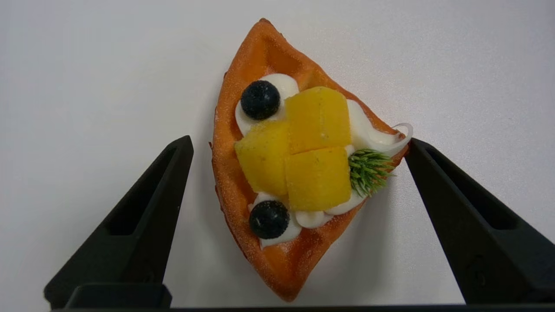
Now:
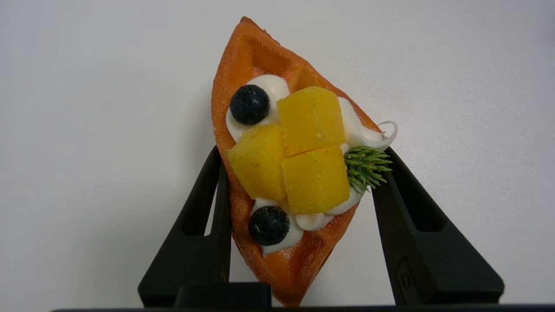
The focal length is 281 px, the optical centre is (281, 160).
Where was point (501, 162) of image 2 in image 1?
[510, 185]
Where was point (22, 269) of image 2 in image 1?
out of view
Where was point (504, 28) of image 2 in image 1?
[515, 21]
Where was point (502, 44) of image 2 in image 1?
[512, 41]
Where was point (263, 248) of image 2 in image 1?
on the gripper
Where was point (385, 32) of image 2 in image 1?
[372, 26]
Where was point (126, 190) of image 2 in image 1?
[47, 228]
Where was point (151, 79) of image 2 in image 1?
[80, 85]
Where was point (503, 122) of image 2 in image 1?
[512, 136]
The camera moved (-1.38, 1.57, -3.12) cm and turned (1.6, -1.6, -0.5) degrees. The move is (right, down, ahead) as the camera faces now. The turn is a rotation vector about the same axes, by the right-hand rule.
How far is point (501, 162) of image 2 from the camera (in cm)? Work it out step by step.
Match in image 1: (510, 185)
Lens distortion: small
Without the rotation = (510, 185) rotated by (-1.6, 1.6, 0.5) degrees = (524, 196)
Parallax in y = 196 - 162 = 34 px
Pixels from centre = 196 - 160 = 36 px
Depth = (focal length × move down - pixels from centre × move ahead) / parallax = (281 × 1.57 - 36 × (-3.12)) / 34 = (441.17 - (-112.32)) / 34 = 553.49 / 34 = 16.3 cm
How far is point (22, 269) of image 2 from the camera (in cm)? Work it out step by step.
Match in image 1: out of view, so can't triangulate
Depth ≈ 14.8 cm
